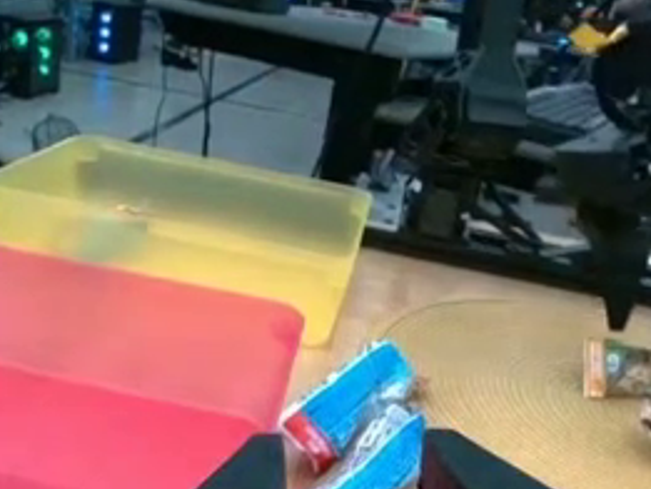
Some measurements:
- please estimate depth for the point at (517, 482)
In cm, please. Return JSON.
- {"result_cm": 9}
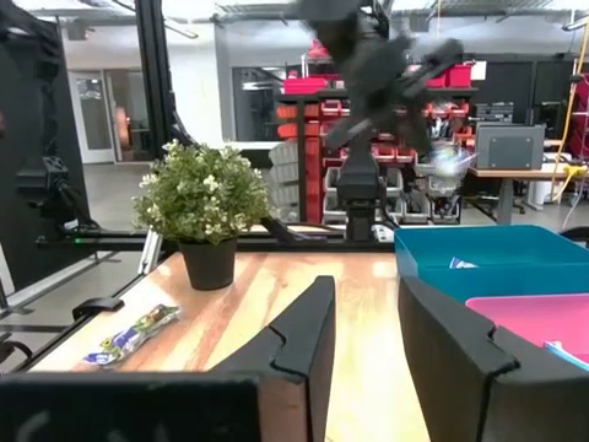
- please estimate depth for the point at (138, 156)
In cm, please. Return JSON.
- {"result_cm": 502}
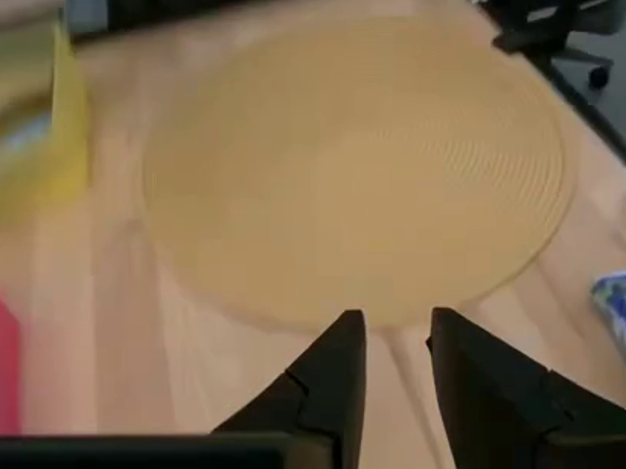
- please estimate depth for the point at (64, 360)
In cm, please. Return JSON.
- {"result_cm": 33}
